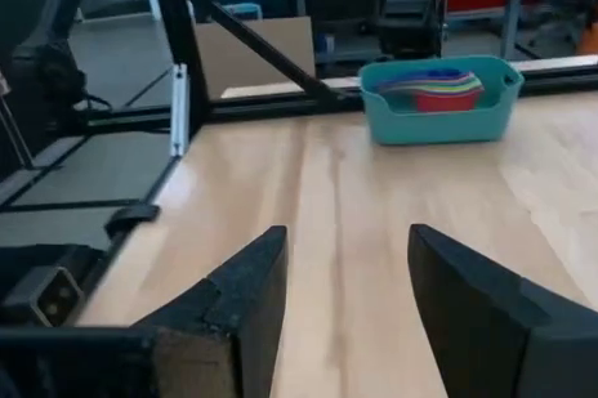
To set a sponge in the same half of the image as the table mid-way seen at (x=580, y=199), should the robot put it in the left or right half?
=> Right.
Suppose the photo fades out column by column, beginning on the left. Is the table mid-way gone before the middle of the picture?
=> No.
